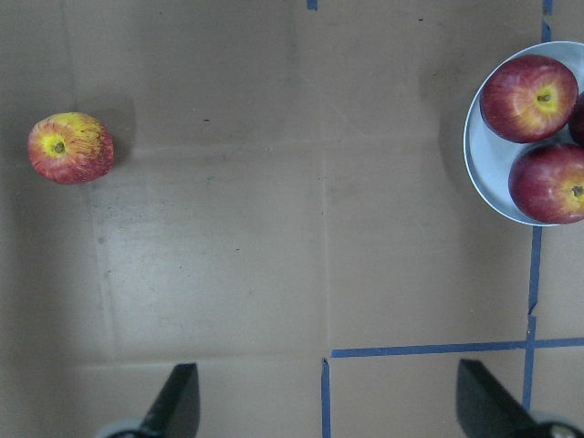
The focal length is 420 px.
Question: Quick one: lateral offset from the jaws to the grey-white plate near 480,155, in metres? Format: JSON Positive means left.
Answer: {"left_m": -0.180}

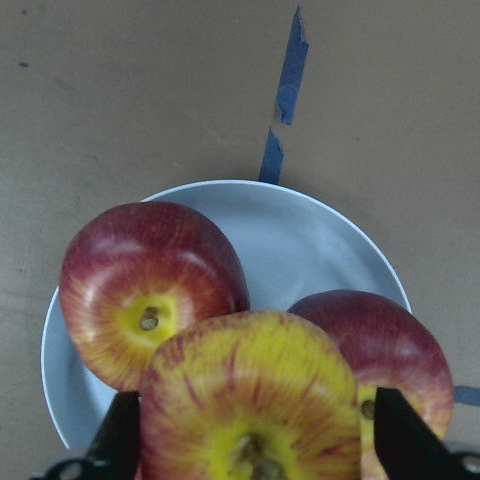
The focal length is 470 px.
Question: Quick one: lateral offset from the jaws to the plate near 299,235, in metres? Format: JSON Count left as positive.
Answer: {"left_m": -0.026}

